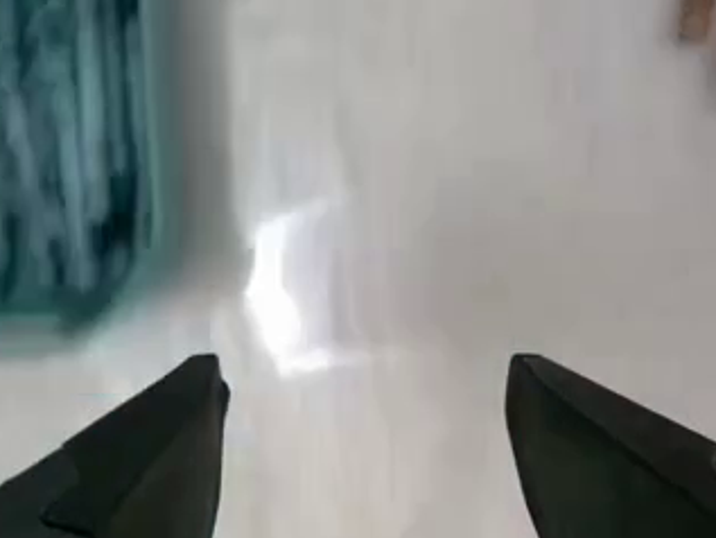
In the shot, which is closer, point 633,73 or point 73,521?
point 73,521

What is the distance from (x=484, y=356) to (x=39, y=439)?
0.541ft

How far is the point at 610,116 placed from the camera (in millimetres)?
235

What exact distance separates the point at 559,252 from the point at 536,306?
0.019 meters

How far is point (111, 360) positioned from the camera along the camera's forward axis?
26.0 cm

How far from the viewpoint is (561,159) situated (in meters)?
0.237

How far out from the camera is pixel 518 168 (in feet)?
0.785

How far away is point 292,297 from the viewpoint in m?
0.250

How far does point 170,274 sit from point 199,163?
0.041 meters

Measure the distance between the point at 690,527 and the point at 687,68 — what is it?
0.651ft

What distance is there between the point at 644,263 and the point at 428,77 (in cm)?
9.0

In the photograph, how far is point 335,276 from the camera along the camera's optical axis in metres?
0.248

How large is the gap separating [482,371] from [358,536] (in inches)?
2.73

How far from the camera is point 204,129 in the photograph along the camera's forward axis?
25.4 cm

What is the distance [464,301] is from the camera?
0.241 m

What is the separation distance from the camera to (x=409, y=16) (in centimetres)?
24.4

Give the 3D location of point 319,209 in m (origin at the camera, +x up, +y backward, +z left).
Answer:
(0.020, -0.248, 0.013)

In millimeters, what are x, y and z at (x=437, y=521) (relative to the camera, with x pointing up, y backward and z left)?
(-82, -242, -25)

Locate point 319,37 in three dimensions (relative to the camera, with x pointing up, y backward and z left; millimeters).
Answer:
(79, -248, 13)

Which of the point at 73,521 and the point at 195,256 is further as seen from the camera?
the point at 195,256
